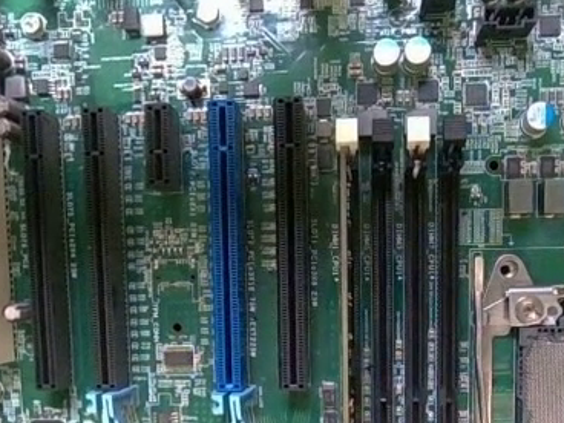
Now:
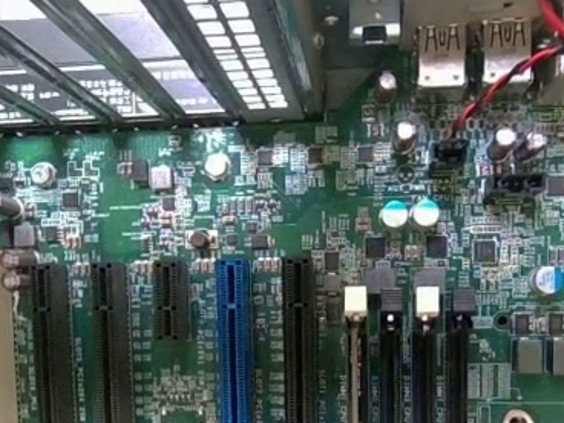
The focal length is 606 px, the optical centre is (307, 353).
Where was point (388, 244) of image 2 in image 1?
[380, 90]
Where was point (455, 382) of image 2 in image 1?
[447, 224]
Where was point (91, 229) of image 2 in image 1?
[82, 81]
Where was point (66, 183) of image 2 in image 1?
[57, 34]
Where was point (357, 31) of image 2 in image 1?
out of view
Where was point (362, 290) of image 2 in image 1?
[353, 122]
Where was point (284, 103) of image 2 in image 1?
out of view
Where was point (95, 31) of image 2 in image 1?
out of view
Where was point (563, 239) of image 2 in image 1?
[554, 81]
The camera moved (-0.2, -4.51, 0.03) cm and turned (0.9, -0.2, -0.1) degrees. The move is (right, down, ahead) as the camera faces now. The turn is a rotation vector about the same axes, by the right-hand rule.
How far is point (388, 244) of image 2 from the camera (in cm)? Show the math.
Same point in image 1: (380, 90)
Lens distortion: small
With the camera's turn undone = (380, 90) rotated by (-0.9, 0.2, 0.1) degrees = (382, 101)
Shift in y = 101 - 244 = -143 px
Pixels from centre = 101 - 353 = -252 px
Depth = (focal length · move down - pixels from centre · move ahead) / shift = (606 · (-4.51) - (-252) · 0.03) / (-143) = (-2733.06 - (-7.56)) / (-143) = -2725.5 / (-143) = 19.1 cm
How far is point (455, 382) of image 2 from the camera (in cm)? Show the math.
Same point in image 1: (447, 224)
Lens distortion: small
With the camera's turn undone = (447, 224) rotated by (-0.9, 0.2, 0.1) degrees = (449, 234)
Shift in y = 234 - 382 = -148 px
Pixels from centre = 234 - 353 = -119 px
Depth = (focal length · move down - pixels from centre · move ahead) / shift = (606 · (-4.51) - (-119) · 0.03) / (-148) = (-2733.06 - (-3.57)) / (-148) = -2729.49 / (-148) = 18.4 cm
